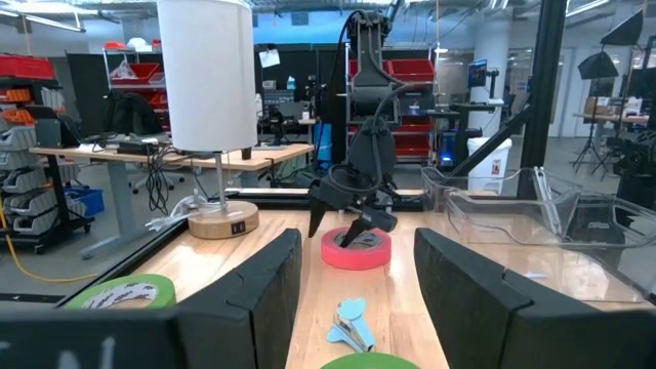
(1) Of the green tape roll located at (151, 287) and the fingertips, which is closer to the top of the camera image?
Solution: The fingertips.
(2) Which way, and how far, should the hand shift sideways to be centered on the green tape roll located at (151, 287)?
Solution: Left by 246 mm.
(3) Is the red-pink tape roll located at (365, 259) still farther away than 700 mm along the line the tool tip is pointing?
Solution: No.
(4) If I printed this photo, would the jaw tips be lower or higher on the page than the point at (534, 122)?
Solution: Lower.
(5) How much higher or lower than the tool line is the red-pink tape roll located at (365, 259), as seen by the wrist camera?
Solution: Down by 222 mm.
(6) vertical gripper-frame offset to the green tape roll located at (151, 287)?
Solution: Down by 215 mm.
